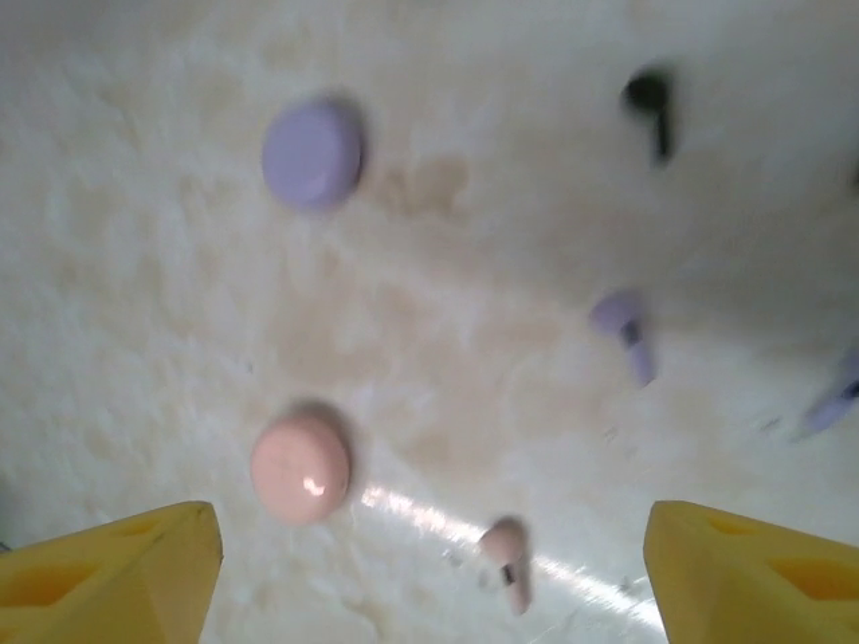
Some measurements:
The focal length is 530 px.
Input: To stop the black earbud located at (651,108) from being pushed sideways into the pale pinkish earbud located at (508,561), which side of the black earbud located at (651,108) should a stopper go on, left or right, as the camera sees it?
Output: Left.
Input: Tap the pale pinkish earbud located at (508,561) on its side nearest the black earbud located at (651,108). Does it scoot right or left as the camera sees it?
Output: Left.
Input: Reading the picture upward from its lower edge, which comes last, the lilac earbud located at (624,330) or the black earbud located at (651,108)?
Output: The black earbud.
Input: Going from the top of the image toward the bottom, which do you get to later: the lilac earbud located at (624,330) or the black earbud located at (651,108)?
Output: The lilac earbud.
